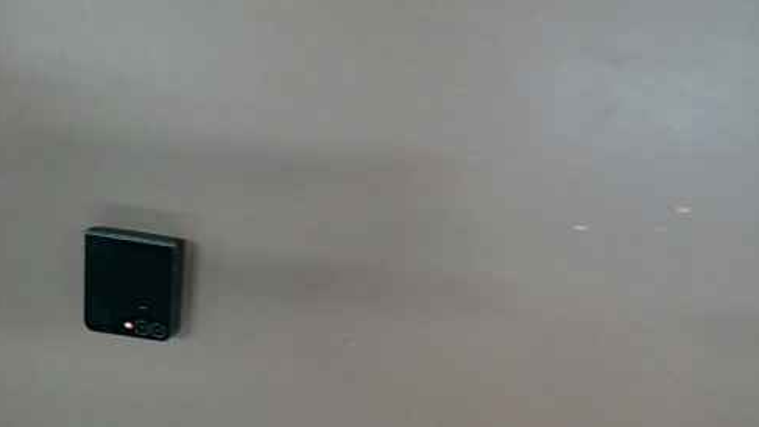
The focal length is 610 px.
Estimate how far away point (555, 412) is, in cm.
50.1
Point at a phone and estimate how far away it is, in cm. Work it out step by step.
Position in the image: (134, 284)
Endpoints: (127, 335), (136, 231)
Span in the image = √((136 − 127)² + (335 − 231)²) = 104 px
Actual span ≈ 8.4 cm
Distance from the camera = focal length × actual span / span in the image = 610 × 8.4 / 104 = 49.3 cm
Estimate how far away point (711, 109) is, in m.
0.451
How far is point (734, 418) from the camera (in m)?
0.501
